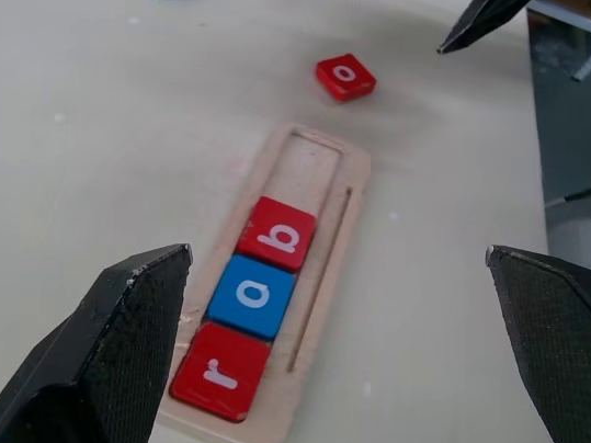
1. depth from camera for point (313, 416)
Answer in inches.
7.0 in, roughly.
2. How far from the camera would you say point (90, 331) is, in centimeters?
I'd estimate 6.4 cm.
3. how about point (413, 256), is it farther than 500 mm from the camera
no
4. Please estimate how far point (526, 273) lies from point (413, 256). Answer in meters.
~0.143 m
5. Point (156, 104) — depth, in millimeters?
Its depth is about 241 mm.
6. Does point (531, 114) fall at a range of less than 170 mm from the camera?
no
